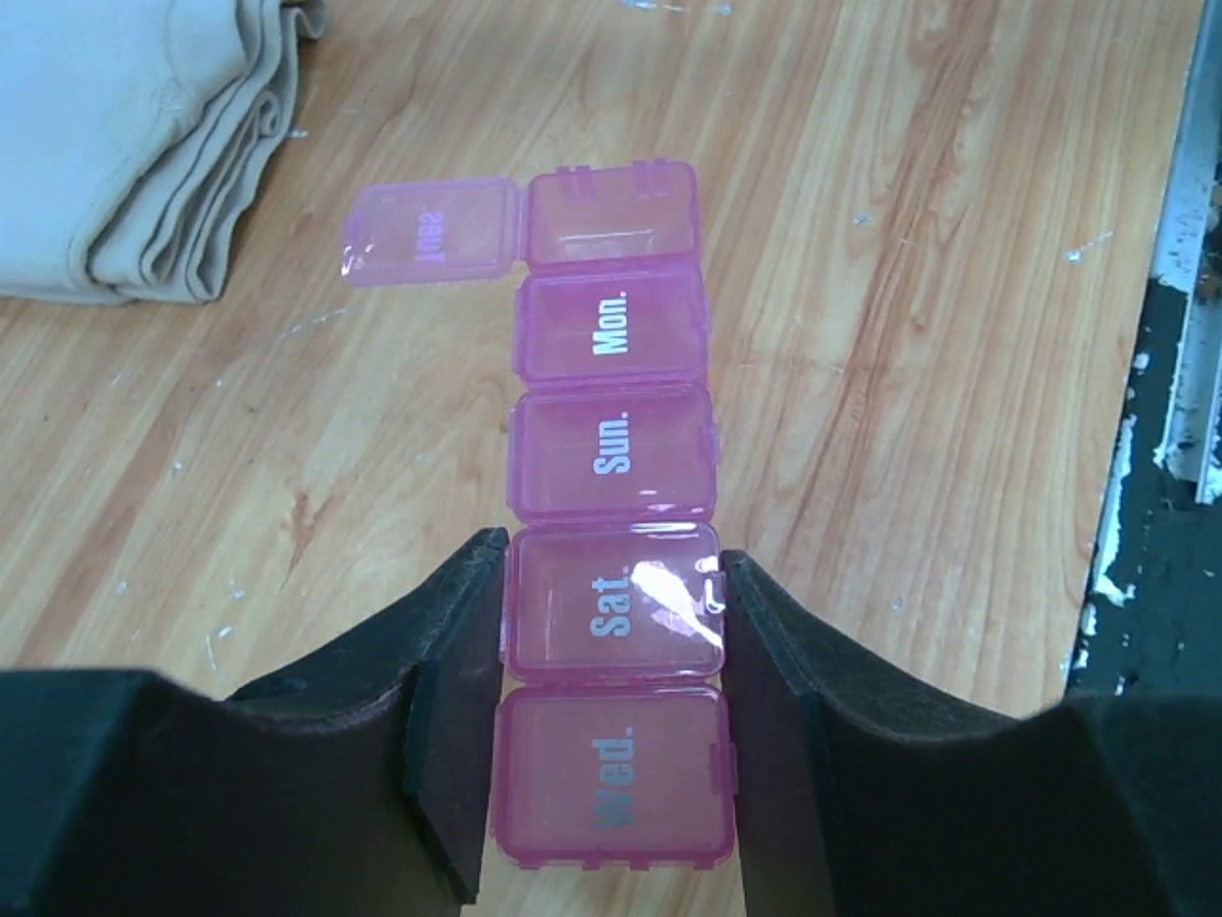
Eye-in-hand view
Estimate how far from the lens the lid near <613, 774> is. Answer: 4.7 in
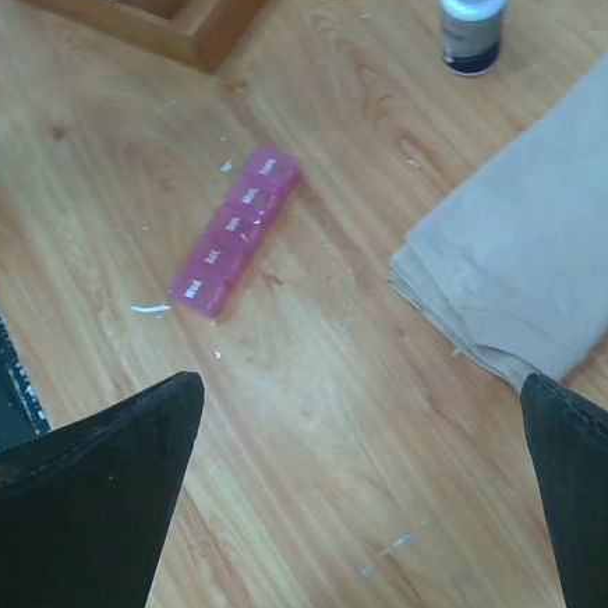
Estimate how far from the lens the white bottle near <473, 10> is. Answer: 15.8 in
